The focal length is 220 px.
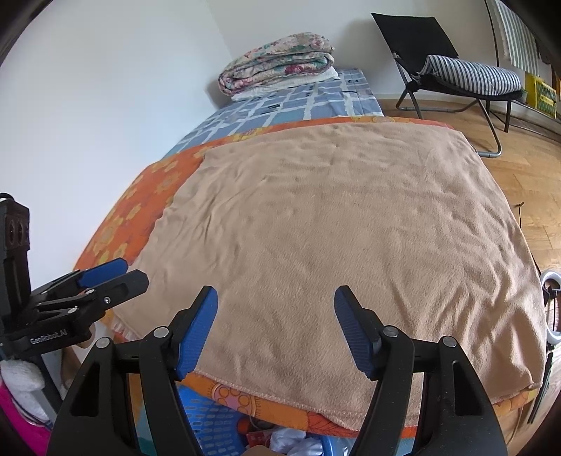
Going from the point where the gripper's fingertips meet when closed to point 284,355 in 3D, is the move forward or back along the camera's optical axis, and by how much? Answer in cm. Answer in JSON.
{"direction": "forward", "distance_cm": 5.5}

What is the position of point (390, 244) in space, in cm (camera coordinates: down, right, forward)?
(1.3, 13.1, 22.3)

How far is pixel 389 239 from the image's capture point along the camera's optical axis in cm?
22.7

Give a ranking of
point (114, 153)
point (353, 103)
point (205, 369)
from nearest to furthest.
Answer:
point (205, 369)
point (353, 103)
point (114, 153)

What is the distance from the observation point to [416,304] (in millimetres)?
169

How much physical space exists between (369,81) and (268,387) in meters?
1.854

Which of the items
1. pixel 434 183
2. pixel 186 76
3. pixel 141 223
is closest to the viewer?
pixel 434 183

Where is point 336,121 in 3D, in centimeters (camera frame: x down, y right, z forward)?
(-29.0, 15.7, 49.6)

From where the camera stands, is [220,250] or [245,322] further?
[220,250]

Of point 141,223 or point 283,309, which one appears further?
point 141,223

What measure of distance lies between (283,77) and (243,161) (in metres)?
0.988

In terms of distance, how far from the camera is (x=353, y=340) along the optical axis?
0.081 m

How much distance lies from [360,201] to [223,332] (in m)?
0.241

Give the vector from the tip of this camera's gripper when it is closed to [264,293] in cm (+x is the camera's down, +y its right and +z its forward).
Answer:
(3.0, -1.4, 10.4)

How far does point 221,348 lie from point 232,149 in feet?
1.477

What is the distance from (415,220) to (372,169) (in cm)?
11.8

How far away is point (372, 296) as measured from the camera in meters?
0.192

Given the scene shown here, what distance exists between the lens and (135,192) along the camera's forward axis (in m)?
0.673

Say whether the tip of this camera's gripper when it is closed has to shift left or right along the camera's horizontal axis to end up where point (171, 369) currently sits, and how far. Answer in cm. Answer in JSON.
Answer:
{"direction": "left", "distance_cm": 3.7}

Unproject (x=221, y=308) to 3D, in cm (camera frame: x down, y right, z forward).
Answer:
(8.9, -6.4, 23.7)

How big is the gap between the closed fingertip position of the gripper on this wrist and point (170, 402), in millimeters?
94

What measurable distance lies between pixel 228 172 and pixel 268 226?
0.203 meters

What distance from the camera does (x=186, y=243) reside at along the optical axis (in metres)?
0.333

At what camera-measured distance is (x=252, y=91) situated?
44.54 inches

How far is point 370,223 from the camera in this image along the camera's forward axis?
25.0 centimetres

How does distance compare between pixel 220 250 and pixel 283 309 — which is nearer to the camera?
pixel 283 309

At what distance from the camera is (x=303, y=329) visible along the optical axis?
0.636 ft
